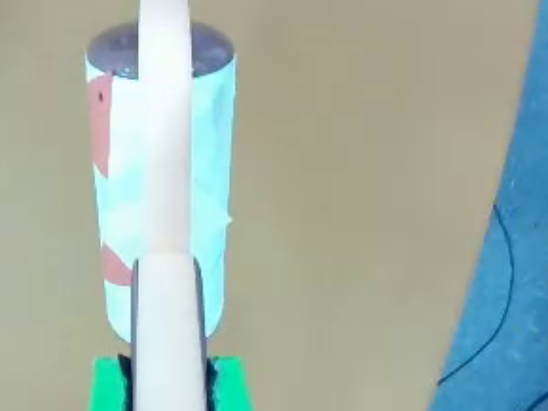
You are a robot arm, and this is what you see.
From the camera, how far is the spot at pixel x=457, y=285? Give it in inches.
19.1
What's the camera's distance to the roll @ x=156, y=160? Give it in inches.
6.1
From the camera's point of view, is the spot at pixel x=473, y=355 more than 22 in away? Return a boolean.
true
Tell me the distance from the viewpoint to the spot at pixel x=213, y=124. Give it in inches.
6.9
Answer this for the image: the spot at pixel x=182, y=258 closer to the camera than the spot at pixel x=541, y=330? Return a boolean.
true
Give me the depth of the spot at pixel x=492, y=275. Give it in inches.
53.1
